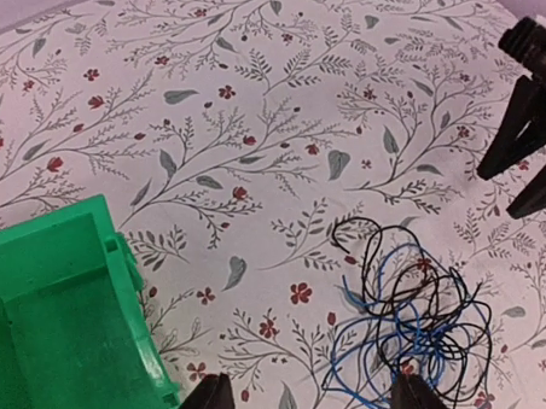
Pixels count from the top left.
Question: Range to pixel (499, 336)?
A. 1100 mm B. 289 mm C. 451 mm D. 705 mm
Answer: B.

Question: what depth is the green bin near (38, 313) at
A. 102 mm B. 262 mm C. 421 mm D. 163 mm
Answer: B.

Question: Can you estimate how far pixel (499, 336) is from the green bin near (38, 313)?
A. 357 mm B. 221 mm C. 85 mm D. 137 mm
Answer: A.

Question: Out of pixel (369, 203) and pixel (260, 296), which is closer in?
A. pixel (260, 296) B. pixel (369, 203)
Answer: A.

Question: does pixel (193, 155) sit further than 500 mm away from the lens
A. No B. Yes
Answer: A.

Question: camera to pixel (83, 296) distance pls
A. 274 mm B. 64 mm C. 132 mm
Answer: A.

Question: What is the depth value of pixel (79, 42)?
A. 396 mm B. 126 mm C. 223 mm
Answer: A.

